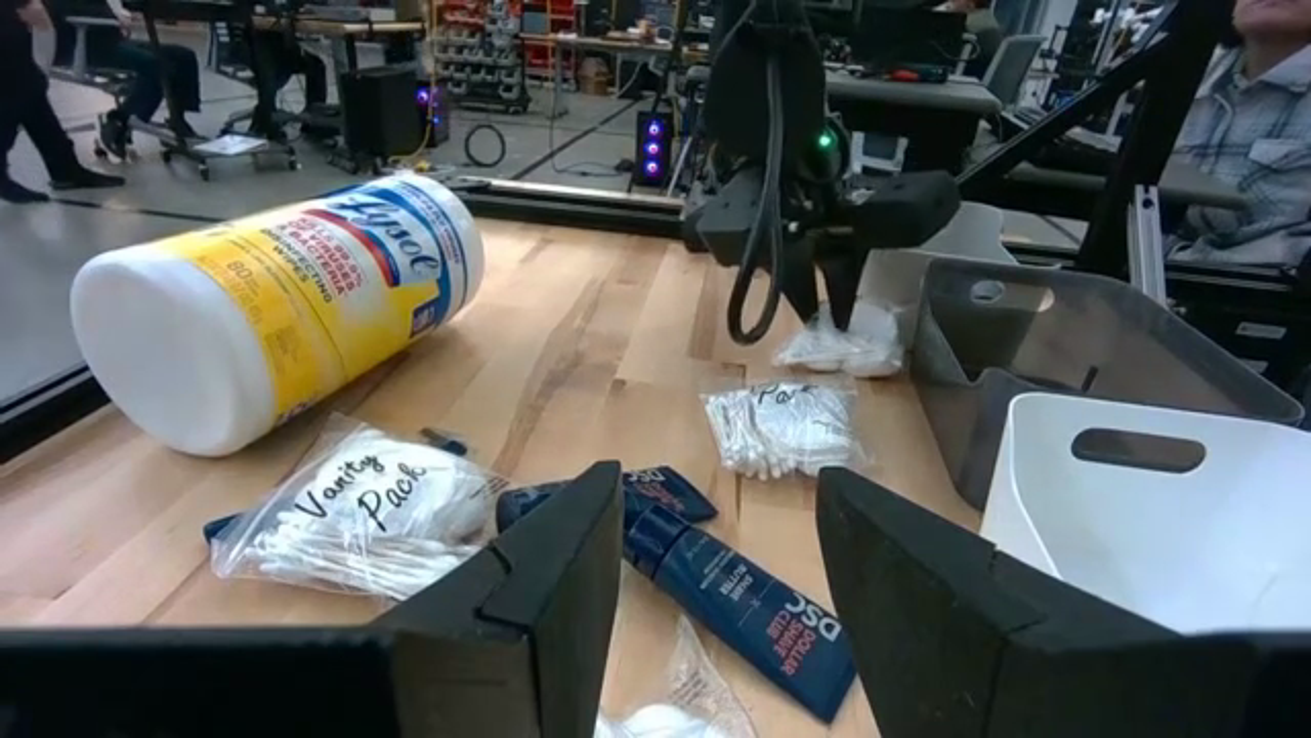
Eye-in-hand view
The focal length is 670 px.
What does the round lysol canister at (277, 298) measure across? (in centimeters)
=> 10.1 cm.
